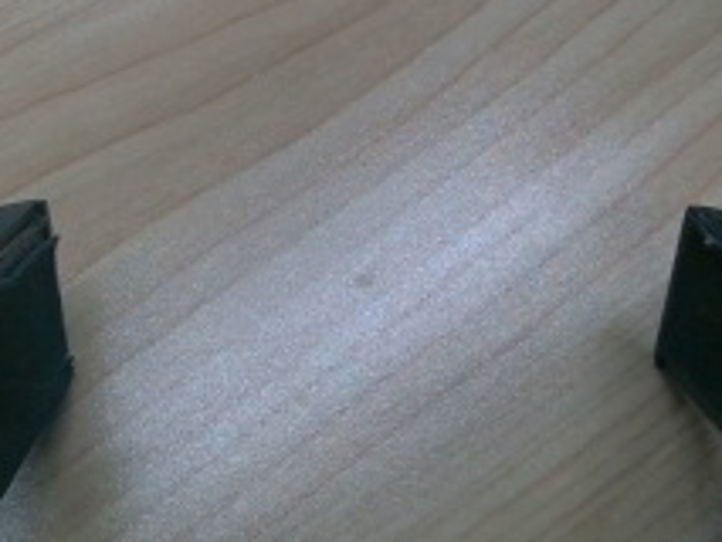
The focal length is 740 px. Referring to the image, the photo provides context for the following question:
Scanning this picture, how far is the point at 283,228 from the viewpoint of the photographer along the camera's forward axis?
4.39 inches

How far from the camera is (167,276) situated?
0.11 m

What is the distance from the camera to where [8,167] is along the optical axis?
111mm

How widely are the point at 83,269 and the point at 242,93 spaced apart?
39mm

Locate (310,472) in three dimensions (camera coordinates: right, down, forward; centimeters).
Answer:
(-0.7, 2.7, 9.8)

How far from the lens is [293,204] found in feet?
0.37

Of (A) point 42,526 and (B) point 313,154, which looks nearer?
(A) point 42,526

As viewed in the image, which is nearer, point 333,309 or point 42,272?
point 42,272

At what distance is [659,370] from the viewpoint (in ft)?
0.35

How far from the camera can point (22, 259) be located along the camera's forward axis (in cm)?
8.0

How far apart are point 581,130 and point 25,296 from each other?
0.09 metres

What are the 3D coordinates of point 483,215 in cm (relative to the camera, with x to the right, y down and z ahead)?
(1.9, -0.9, 11.5)

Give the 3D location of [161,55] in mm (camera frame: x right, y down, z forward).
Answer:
(-34, -36, 122)

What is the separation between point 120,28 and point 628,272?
0.09 m

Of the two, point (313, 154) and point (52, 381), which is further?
point (313, 154)

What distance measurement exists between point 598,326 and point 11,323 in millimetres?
79

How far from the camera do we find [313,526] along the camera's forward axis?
9.5 centimetres

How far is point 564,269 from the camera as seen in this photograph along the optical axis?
4.44 inches

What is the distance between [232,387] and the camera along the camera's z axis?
0.333ft

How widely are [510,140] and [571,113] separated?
0.039ft
